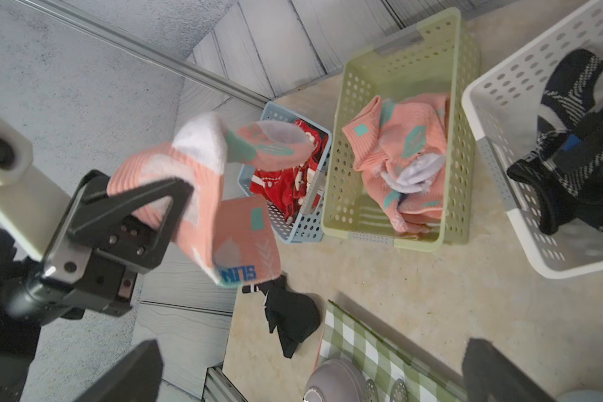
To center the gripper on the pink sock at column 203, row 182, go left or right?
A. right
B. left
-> B
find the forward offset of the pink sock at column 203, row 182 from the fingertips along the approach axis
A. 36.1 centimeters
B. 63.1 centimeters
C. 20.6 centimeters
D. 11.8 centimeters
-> D
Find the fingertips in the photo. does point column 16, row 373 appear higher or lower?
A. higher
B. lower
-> B
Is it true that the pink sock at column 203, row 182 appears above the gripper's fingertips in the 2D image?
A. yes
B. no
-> A
